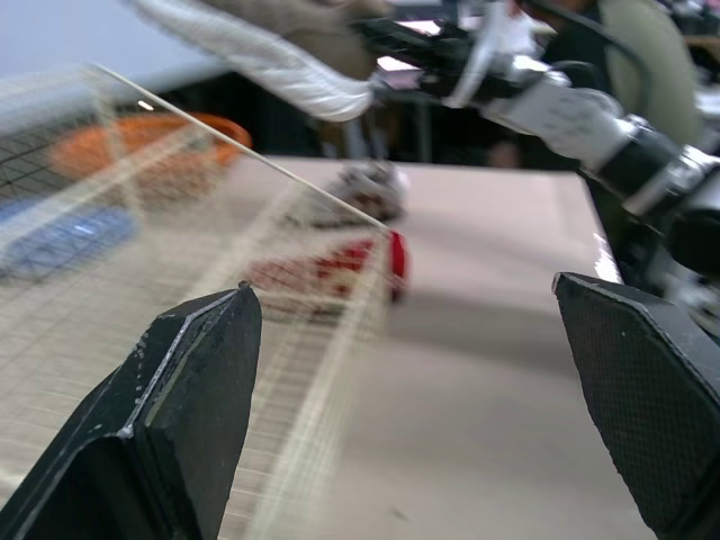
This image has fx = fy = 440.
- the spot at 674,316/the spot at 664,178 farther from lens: The spot at 664,178.
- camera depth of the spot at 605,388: 8.1 cm.
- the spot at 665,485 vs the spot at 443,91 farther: The spot at 443,91.
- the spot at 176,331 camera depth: 7.0 cm.
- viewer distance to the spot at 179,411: 5.9 cm.
